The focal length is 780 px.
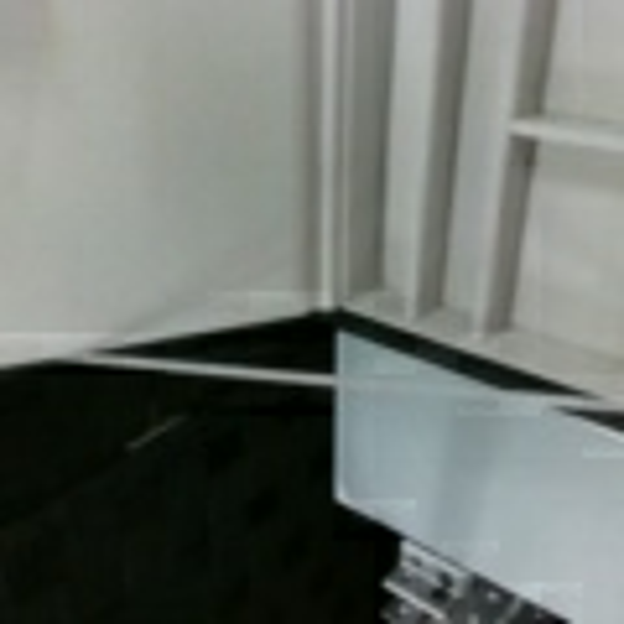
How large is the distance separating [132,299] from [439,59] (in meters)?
0.13

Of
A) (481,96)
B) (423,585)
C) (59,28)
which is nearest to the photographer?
(59,28)

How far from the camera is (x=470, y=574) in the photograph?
0.49 meters

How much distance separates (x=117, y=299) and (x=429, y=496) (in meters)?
0.27

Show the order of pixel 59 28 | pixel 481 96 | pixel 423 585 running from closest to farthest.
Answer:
pixel 59 28 → pixel 481 96 → pixel 423 585

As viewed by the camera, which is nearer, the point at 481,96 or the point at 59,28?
the point at 59,28

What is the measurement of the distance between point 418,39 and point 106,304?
138 millimetres

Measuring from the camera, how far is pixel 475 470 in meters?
0.44

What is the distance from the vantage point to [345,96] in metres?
0.28

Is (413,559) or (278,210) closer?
(278,210)

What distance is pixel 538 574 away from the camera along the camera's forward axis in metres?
0.44

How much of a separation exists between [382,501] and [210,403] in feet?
0.42

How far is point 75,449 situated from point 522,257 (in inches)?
11.24

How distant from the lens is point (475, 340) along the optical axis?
28.5 cm

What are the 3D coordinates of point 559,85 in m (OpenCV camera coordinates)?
(0.068, -0.078, 0.246)

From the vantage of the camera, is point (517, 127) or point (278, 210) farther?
point (278, 210)

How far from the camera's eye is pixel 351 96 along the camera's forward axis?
0.28 meters

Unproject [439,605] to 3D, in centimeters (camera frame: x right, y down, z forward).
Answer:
(6.3, 16.8, 49.4)

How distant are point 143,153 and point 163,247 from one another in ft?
0.10

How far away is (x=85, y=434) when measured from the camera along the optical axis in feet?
1.47

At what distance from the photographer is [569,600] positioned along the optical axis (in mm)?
435

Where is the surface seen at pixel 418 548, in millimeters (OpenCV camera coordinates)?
(51, 134, 501)

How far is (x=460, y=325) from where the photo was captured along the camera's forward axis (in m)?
0.29
